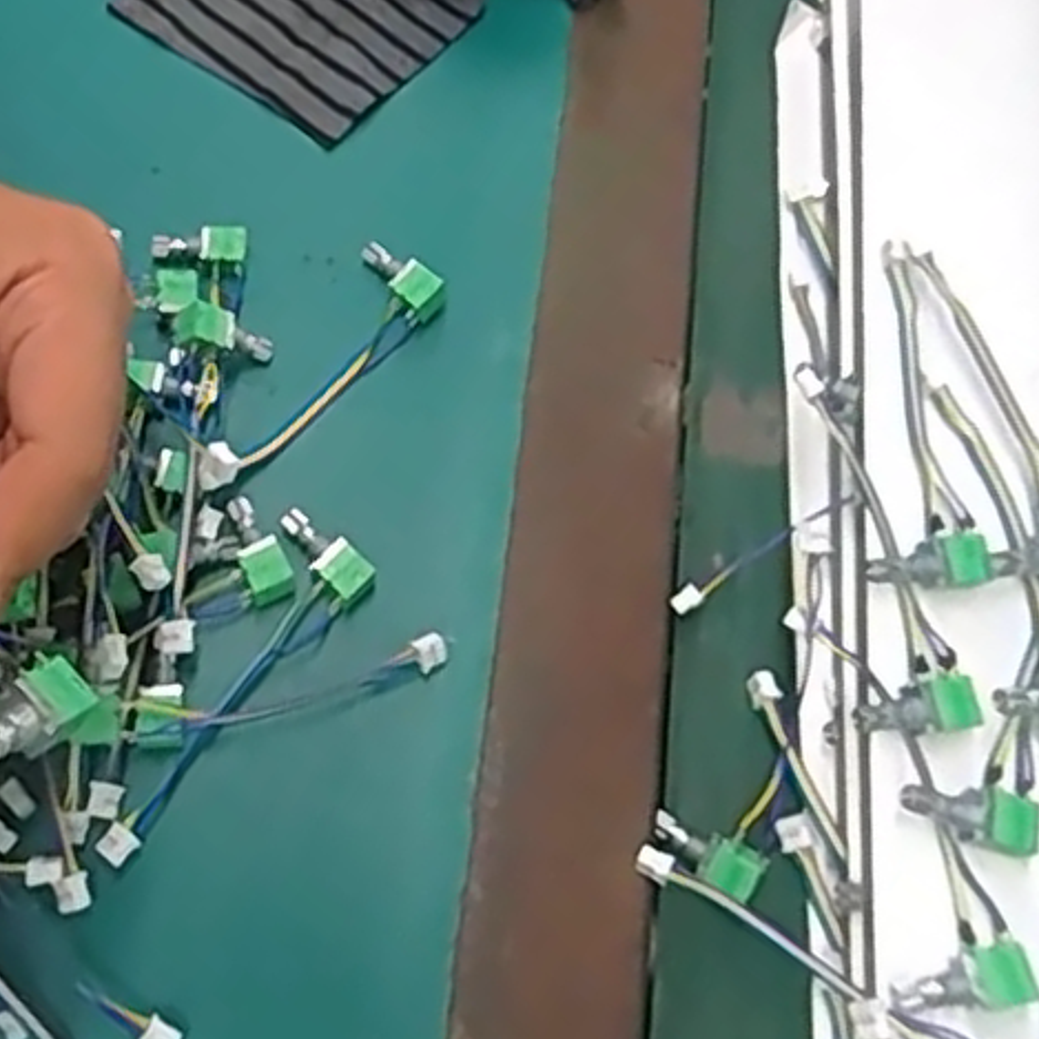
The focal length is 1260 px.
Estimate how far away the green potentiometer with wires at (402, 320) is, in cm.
35.5
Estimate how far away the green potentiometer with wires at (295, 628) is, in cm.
31.7
